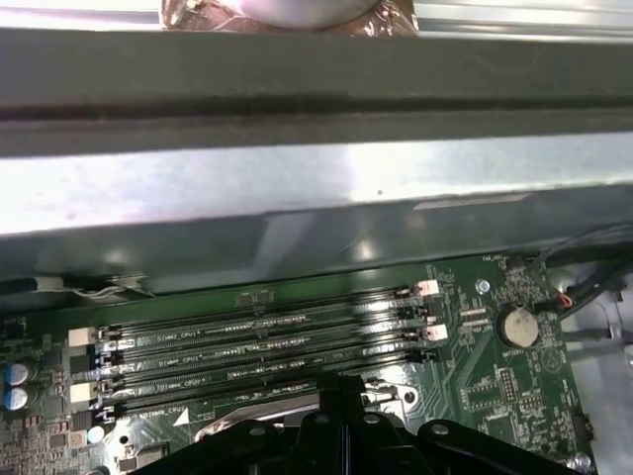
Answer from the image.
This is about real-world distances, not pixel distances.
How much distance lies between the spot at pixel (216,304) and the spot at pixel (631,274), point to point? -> The actual distance between the spot at pixel (216,304) and the spot at pixel (631,274) is close to 9.8 inches.
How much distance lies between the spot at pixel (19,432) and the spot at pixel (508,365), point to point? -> The actual distance between the spot at pixel (19,432) and the spot at pixel (508,365) is close to 8.9 inches.
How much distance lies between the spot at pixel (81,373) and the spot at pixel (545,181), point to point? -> The actual distance between the spot at pixel (81,373) and the spot at pixel (545,181) is close to 6.5 inches.
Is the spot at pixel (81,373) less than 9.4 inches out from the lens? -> Yes.
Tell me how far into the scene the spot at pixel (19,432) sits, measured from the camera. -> From where the picture was taken, the spot at pixel (19,432) is about 6.1 inches away.
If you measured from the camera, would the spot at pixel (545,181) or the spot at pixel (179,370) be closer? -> Of the spot at pixel (179,370) and the spot at pixel (545,181), the one nearer the lens is the spot at pixel (545,181).
